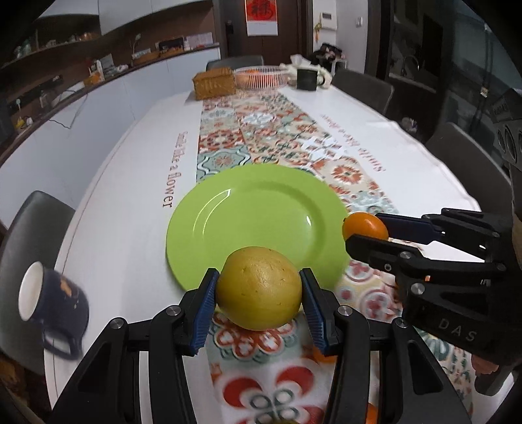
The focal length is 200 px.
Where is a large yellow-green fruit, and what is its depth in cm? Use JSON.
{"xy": [258, 289], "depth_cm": 8.8}
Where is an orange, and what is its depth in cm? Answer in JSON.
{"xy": [364, 226], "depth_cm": 12.7}
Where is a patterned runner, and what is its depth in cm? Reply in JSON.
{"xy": [261, 130], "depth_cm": 41.6}
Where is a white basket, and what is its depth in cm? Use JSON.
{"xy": [261, 77], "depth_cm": 64.3}
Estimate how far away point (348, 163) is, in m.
0.327
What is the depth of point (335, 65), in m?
1.406
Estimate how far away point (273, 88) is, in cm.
69.6
